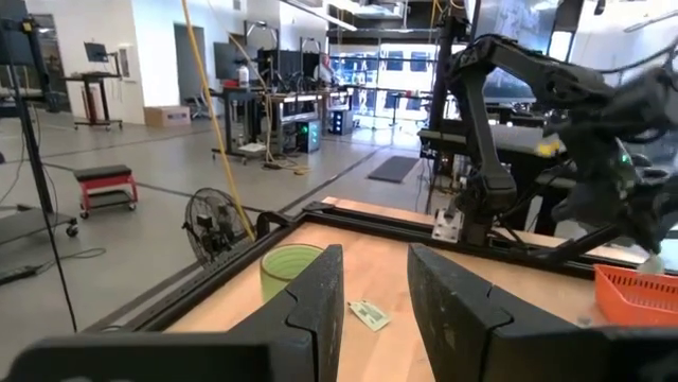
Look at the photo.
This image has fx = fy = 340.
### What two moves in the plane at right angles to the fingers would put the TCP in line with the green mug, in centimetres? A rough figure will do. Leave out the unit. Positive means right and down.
-8, +18

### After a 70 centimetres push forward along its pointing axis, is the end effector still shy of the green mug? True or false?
False

